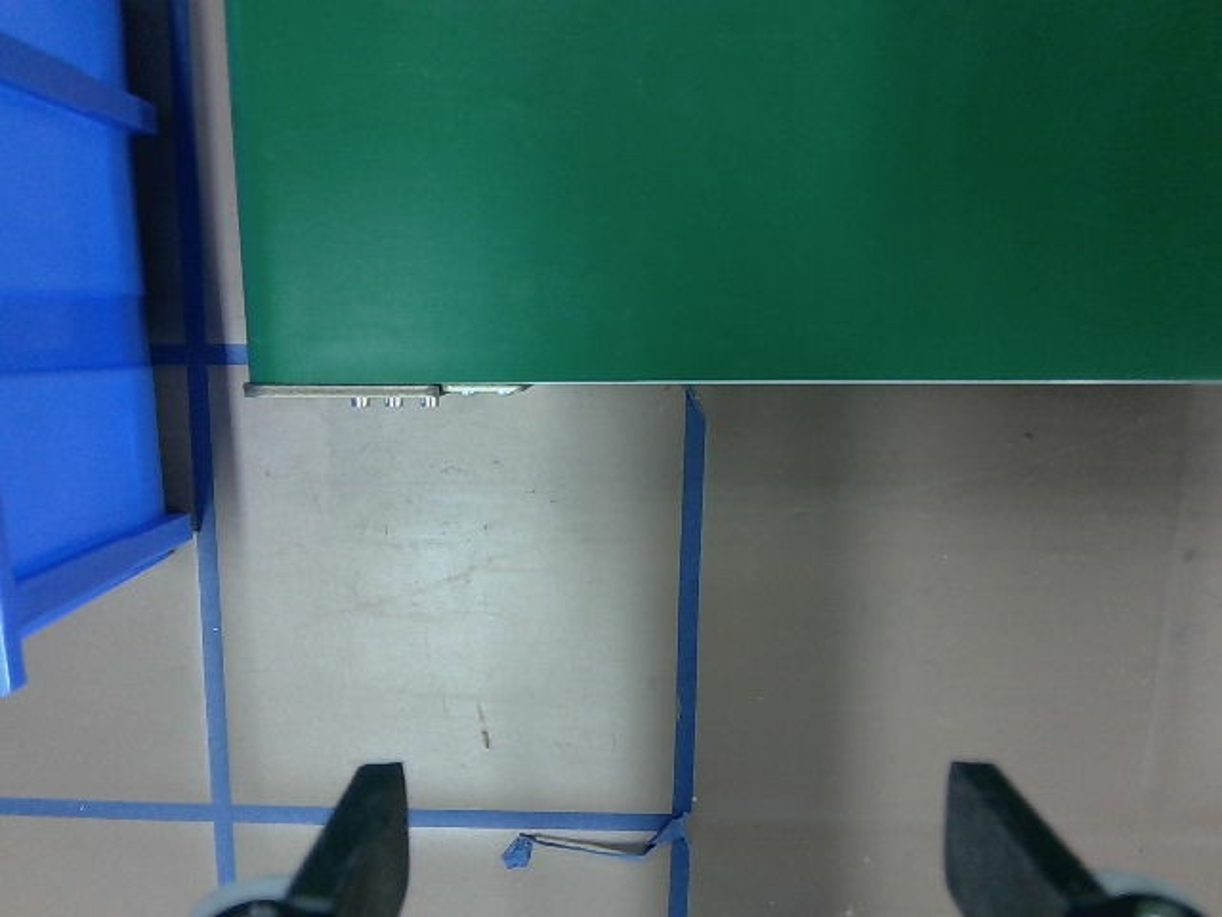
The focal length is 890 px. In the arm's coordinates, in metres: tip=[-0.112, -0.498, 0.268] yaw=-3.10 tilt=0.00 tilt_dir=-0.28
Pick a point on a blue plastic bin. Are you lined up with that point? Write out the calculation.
Blue plastic bin: at (86, 524)
Going straight down, the gripper lands at: (648, 516)
Gap right in the picture ≈ -0.234 m
Gap up in the picture ≈ 0.015 m
Picture right, in the arm's axes = (cos(yaw), sin(yaw)) = (cos(-3.10), sin(-3.10)) = (-0.999, -0.042)
Picture up, in the arm's axes = (-sin(yaw), cos(yaw)) = (0.042, -0.999)
Move = gap right × picture right + gap up × picture up = -0.234 × (-0.999, -0.042) + 0.015 × (0.042, -0.999) = (0.234, -0.005) m
Target = tip + move = (-0.112, -0.498) + (0.234, -0.005) = (0.122, -0.503) m
Length of the move = √(0.234² + (-0.005)²) = 0.234 m
Lined up (within 0.02 m)? 0.234 ≥ 0.02, so no
